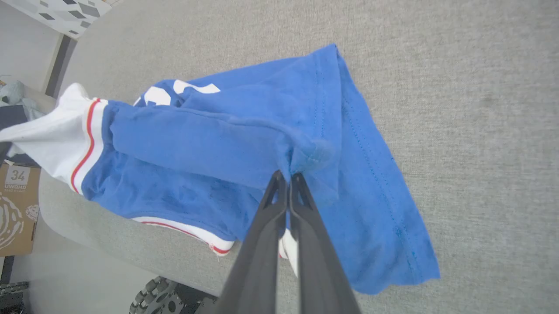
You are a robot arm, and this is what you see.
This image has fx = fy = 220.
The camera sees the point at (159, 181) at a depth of 22.5 centimetres.
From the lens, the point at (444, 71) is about 14.5 centimetres away.
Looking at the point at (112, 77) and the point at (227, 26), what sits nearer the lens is the point at (227, 26).
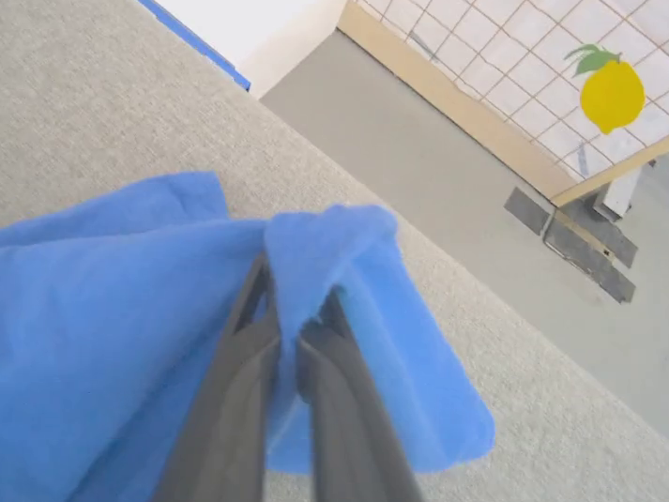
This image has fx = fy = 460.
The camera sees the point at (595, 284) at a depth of 78.9 centimetres.
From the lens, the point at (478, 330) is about 27.7 centimetres away.
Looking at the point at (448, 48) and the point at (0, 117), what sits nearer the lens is the point at (0, 117).
